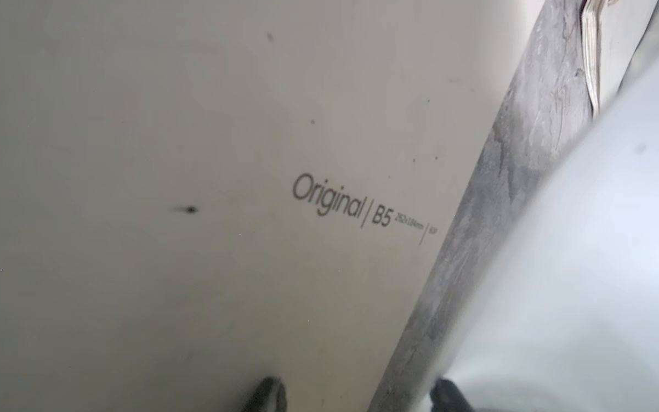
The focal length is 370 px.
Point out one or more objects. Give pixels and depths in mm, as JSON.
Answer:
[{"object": "cream-beige card notebook cover", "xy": [128, 109], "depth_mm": 53}]

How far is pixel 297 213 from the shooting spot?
0.08 m

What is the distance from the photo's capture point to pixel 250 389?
0.09 meters

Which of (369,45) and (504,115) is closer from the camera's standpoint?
(369,45)

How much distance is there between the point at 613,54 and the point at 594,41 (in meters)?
0.07

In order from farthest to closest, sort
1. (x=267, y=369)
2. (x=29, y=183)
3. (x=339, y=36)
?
(x=267, y=369), (x=339, y=36), (x=29, y=183)

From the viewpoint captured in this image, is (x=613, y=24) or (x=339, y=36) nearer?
(x=339, y=36)

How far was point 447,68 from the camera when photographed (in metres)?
0.10

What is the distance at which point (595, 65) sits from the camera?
0.22m

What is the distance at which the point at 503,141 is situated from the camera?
5.96 inches

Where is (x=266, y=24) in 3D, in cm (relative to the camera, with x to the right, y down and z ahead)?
(-1.0, -2.9, 6.2)

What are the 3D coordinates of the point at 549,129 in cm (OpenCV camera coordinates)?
(13.3, -4.3, 20.9)

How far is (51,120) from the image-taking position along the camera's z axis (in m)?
0.05

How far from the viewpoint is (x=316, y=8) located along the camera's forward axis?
6.7 centimetres

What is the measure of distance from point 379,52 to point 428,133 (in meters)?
0.03

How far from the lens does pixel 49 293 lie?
5.4cm

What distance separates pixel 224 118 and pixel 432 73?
0.197 ft

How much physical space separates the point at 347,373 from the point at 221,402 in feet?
0.17
